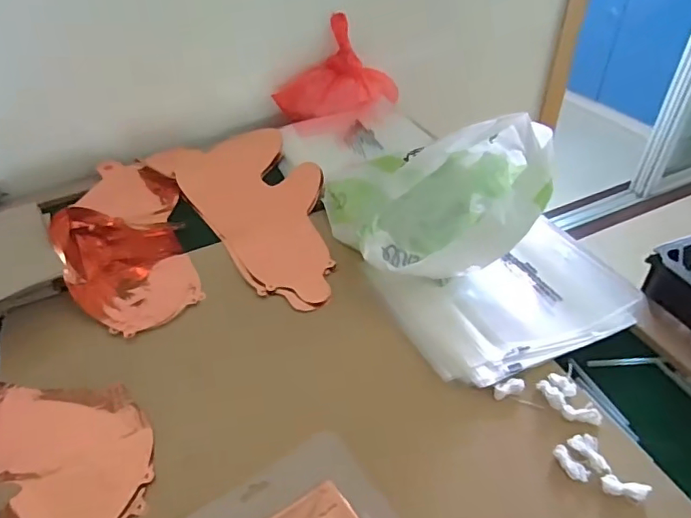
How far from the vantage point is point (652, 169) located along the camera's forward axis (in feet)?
6.734

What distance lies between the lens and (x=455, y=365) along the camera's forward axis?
1.927 feet

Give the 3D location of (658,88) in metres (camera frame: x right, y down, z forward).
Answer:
(1.238, -0.699, 2.301)

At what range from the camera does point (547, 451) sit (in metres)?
0.532

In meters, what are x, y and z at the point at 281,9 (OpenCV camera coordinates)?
(-0.120, -0.456, 0.918)

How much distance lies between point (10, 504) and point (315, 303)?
1.271 feet

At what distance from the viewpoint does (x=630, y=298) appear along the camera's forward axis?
648mm

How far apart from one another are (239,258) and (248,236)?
0.176ft

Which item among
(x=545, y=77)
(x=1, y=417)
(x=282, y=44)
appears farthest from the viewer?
(x=545, y=77)

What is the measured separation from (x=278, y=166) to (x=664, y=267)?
1.839 feet

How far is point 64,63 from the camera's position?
780mm

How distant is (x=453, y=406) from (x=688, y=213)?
1.993 metres

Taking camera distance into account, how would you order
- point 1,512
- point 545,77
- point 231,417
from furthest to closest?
point 545,77 > point 231,417 > point 1,512

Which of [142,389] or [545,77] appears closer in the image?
[142,389]

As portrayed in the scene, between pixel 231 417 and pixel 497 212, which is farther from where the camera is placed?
pixel 231 417

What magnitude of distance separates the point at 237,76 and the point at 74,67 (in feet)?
0.924

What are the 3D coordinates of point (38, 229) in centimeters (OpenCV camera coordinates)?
(-46.0, -4.4, 71.0)

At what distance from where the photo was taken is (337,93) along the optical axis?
0.971 m

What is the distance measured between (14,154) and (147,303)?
0.419 m

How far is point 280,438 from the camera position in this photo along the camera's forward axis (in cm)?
83.5

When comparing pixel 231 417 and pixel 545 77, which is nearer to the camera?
pixel 231 417

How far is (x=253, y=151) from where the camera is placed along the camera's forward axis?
90.9cm

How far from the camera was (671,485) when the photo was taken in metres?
0.511
